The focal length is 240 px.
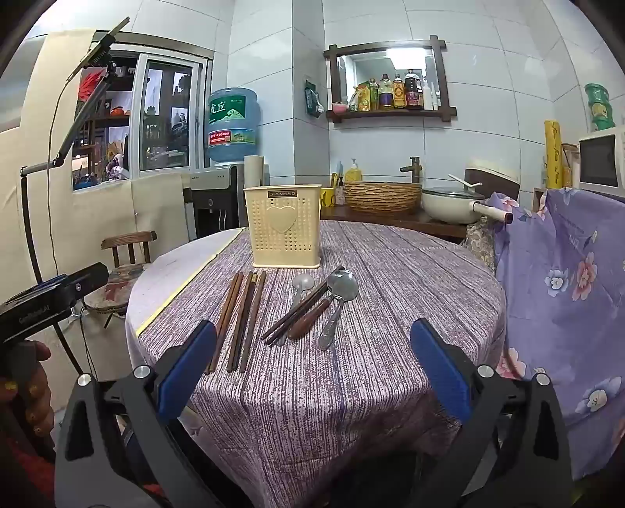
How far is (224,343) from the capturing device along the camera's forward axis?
0.795 feet

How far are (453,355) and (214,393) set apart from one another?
19.7cm

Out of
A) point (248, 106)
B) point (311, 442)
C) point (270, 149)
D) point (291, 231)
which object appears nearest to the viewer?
point (311, 442)

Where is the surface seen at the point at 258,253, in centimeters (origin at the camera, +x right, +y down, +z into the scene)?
(-10.7, 0.1, 45.9)

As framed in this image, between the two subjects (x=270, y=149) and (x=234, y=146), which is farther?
(x=270, y=149)

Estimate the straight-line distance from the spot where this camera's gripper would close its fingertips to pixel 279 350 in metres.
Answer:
0.131

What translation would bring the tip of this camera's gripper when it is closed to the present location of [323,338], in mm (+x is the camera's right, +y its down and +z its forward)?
(10, 57, 123)

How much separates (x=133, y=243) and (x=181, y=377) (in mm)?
977

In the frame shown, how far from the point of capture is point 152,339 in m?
0.233

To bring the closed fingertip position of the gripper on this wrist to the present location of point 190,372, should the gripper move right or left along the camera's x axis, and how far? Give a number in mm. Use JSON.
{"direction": "left", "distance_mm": 50}

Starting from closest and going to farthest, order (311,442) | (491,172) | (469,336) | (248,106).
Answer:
(311,442)
(469,336)
(491,172)
(248,106)

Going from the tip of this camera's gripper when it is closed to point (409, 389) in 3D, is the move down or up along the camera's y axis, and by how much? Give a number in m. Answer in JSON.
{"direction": "down", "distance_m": 0.083}

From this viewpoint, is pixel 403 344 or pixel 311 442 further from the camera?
pixel 403 344

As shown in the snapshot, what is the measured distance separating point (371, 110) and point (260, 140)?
24.93 inches

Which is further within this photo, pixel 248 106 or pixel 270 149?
pixel 270 149

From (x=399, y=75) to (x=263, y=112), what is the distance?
2.679ft

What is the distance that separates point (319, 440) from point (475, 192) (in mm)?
980

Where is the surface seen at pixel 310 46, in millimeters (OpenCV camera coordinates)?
(-15, -1232, 1045)

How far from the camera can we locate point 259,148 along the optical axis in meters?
1.181

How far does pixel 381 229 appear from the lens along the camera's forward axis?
761 mm

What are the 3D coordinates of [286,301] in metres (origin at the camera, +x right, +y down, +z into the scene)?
(-0.039, 0.070, 0.338)

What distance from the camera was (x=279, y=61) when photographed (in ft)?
3.184

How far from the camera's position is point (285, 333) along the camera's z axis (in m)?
0.262

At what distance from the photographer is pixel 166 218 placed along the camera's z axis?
103.6 centimetres

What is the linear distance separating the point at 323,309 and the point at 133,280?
2.269 feet

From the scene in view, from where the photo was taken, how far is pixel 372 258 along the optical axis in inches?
19.71

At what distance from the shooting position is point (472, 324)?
24.9cm
